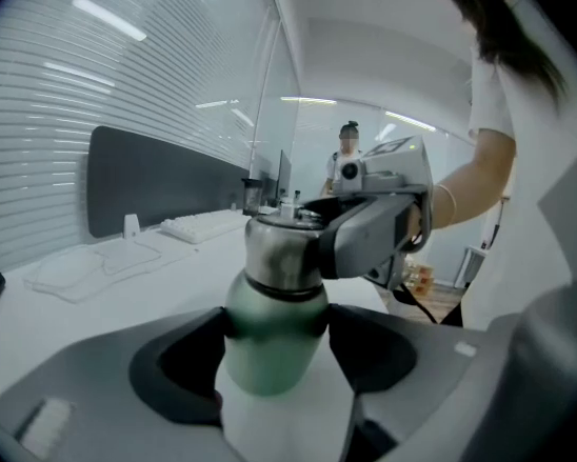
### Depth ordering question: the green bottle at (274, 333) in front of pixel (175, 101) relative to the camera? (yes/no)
Yes.

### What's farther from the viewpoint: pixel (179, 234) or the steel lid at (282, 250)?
Pixel (179, 234).

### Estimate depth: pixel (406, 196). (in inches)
4.2 in.

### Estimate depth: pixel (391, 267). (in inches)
5.5 in.

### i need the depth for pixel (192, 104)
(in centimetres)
38.9 cm.

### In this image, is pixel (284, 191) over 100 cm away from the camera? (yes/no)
Yes.

